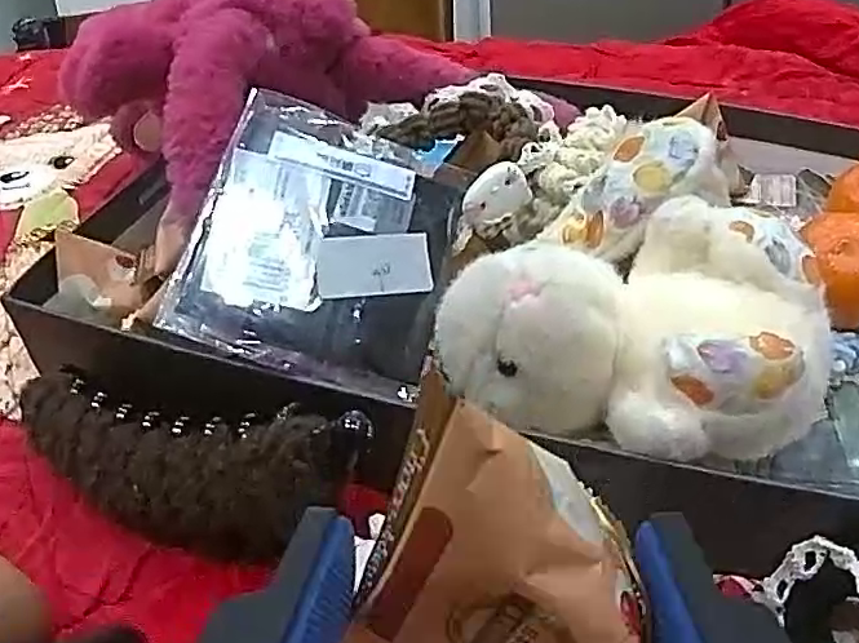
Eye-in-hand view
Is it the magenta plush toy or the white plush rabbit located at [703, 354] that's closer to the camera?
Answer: The white plush rabbit
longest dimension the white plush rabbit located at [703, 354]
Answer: Approximately 99 millimeters
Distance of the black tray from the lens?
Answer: Approximately 180 millimeters
